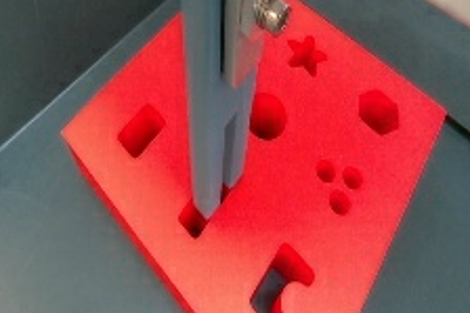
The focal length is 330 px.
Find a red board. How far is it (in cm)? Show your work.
Position in the image: (340, 143)
Edge pixels: (168, 282), (384, 65)
Size in pixels = sqrt((384 - 168)^2 + (282 - 65)^2) = 306 px
Real size ≈ 23.2 cm
Depth = focal length * real size / size in pixels = 330 * 23.2 / 306 = 25.0 cm
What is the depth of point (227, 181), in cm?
23.2
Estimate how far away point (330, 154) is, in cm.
25.5
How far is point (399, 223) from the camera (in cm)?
28.2
